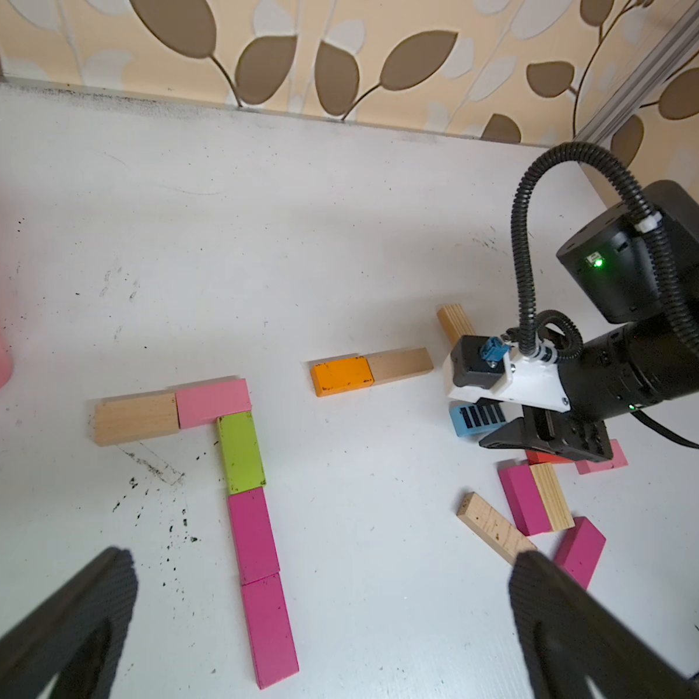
Query: Is the pink block at (214, 400) less than 0.43 m from the gripper's fingertips?
Result: Yep
Query: Is the orange block at (342, 375) to the gripper's left or to its right?
Result: Going by the photo, right.
Query: By how much, and which way, is the wooden block at (401, 366) off to the side of the gripper in metres?
Result: Something like 0.079 m to the right.
Query: How far is the wooden block at (401, 366) in front of your fingers, counting only the direction they point in metres?
Result: Close to 0.290 m.
Query: Say whether the arm needs to shift left or right to align with the lime green block at (241, 452).
Result: Left for the lime green block at (241, 452).
Query: distance from camera to the magenta block at (252, 536) in metres?
Result: Approximately 0.297 m.
Query: How far is it from the fingertips to the plain wood block at (130, 418) in metres?
Result: roughly 0.262 m
